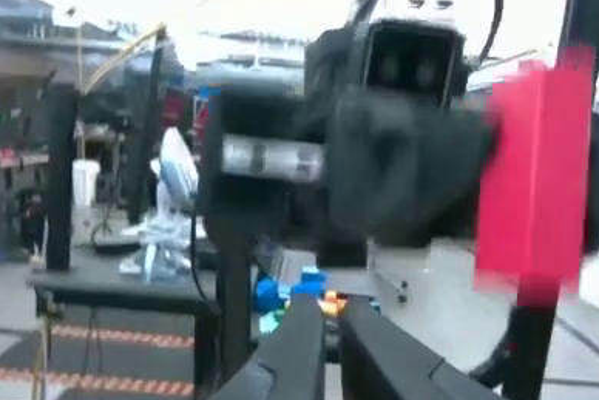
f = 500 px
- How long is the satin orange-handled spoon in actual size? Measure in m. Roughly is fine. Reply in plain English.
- I can't answer that: there isn't a satin orange-handled spoon in the photo.
